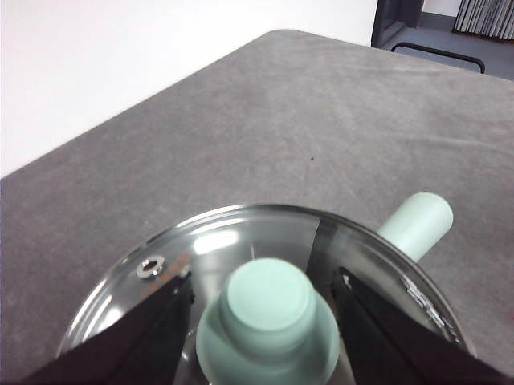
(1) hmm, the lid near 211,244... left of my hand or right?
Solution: Left, as far as I can tell.
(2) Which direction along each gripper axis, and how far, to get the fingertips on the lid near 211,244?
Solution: Move 0.029 meters to the left, 0.025 meters down and 0.071 meters forward.
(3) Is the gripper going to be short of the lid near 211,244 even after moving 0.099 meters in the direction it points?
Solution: no
